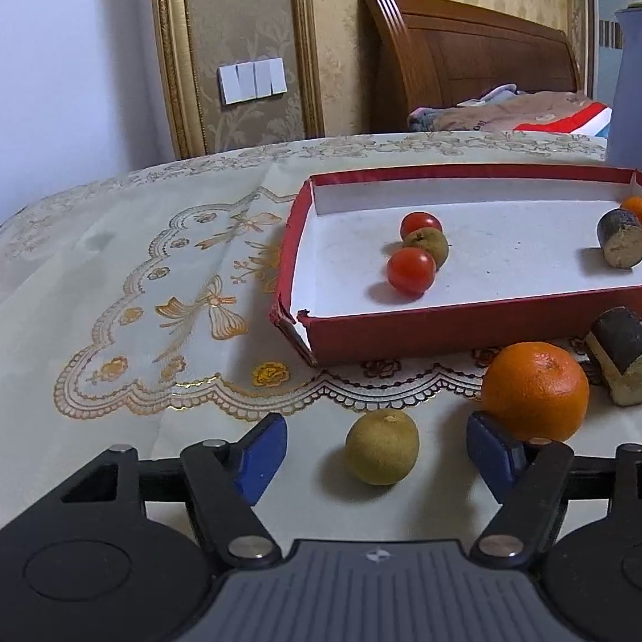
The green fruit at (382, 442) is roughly 1 inch across.
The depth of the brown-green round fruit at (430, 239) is 10 inches.
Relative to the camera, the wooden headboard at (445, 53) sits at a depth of 48 inches.
